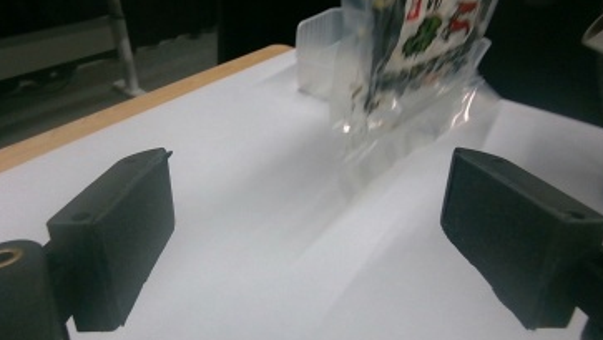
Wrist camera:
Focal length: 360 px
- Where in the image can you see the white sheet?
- x=251, y=229
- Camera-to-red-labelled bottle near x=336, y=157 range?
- Red-labelled bottle not found.
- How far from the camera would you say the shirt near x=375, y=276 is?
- Can't see any shirt.
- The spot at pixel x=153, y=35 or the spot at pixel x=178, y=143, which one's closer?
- The spot at pixel x=178, y=143.
